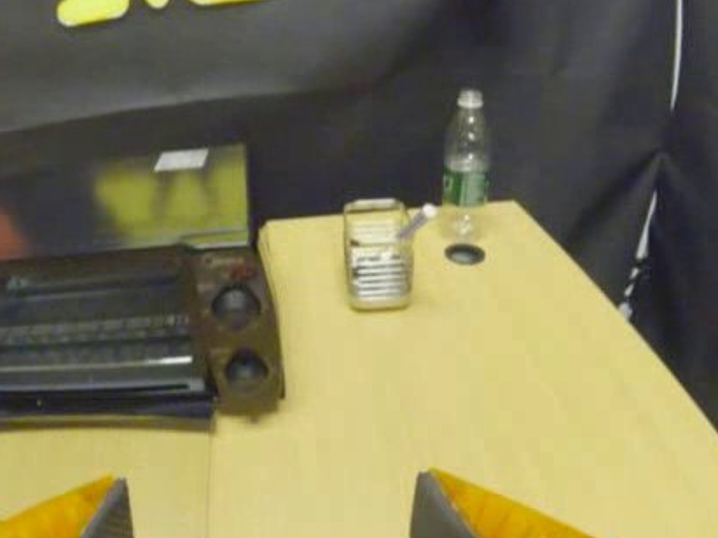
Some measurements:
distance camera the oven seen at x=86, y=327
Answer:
roughly 49.8 centimetres
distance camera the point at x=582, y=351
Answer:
roughly 55.1 centimetres
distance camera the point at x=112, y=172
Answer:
roughly 51.9 centimetres
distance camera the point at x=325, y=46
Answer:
roughly 79.1 centimetres
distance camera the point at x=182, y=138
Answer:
roughly 81.7 centimetres
